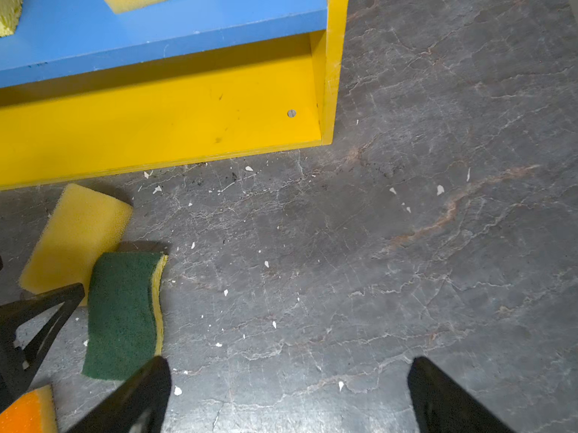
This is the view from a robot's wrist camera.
Is the dark-green sponge seen at (123, 305) in the direction the gripper goes when it moves right in the camera image?
(A) yes
(B) no

(B) no

Would the left arm have the shorter reach to the blue board seen at (73, 38), if arms stood at the photo's left and right edges?
(A) no
(B) yes

(B) yes

Moving the dark-green sponge seen at (123, 305) the greatest distance sideways to touch a side border, which border, left or right, would it touch?
(A) left
(B) right

(B) right

